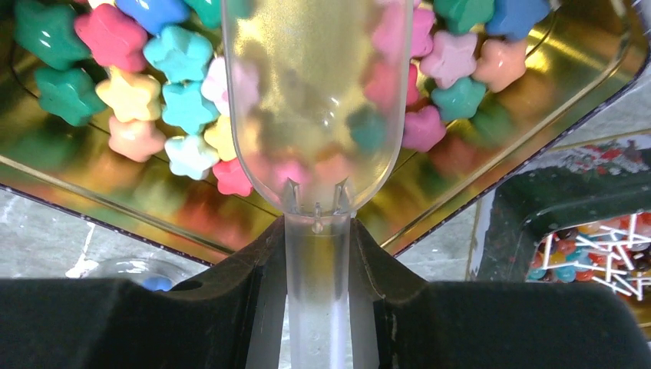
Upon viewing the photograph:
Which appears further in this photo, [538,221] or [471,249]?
[471,249]

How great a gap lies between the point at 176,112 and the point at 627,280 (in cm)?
35.0

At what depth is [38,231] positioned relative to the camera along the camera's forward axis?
19.5 cm

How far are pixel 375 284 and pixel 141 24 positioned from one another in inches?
4.70

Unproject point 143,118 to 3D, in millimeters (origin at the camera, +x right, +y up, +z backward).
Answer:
(-78, 27, -137)

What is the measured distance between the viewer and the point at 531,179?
0.178 meters

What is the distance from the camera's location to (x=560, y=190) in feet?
0.547

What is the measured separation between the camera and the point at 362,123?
11.1 centimetres

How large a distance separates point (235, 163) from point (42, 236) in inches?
5.59

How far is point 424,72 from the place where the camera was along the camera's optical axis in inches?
5.67

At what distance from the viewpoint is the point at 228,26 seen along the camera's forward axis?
0.106 m

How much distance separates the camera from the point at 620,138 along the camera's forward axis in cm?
19.1

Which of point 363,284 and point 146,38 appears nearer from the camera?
point 363,284

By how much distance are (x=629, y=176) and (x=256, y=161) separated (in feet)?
0.606

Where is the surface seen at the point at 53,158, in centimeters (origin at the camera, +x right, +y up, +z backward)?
(-11.4, 1.0, -13.5)

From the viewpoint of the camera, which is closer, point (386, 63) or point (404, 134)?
point (386, 63)

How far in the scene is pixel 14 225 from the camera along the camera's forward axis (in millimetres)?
191
